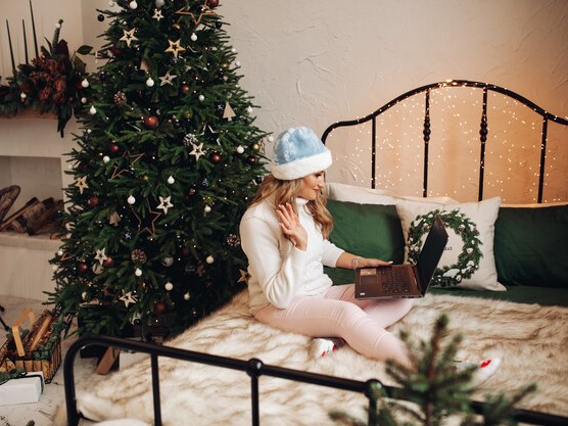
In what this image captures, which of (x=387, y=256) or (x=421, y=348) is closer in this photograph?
(x=421, y=348)

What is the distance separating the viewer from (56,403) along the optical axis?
239 centimetres

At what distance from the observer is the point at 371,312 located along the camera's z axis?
6.43 ft

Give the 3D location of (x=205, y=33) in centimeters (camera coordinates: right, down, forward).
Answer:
(-35, -82, 258)

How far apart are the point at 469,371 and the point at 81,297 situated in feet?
7.27

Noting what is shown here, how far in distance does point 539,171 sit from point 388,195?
2.36 feet

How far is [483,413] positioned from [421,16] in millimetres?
2379

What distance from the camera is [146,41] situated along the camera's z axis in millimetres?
2402

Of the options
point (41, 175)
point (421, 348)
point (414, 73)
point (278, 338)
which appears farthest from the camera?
point (41, 175)

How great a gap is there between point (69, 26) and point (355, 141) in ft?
5.97

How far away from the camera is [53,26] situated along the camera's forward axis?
11.3 ft

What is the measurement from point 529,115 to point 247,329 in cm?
171

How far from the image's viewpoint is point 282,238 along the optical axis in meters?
1.95

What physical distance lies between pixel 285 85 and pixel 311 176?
129cm

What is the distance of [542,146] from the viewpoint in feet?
8.60

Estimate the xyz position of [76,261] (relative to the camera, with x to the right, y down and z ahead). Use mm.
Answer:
(-951, 220, 2599)

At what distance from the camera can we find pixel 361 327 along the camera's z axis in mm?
1740

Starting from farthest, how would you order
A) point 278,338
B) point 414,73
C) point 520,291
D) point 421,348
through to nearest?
point 414,73, point 520,291, point 278,338, point 421,348

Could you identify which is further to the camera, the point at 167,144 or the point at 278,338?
the point at 167,144

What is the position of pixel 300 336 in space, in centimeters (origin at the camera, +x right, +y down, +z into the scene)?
(6, 41, 187)

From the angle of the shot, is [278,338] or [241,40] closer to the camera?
[278,338]

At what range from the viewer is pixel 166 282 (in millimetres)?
2520

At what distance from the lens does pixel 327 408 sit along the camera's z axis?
1399 millimetres
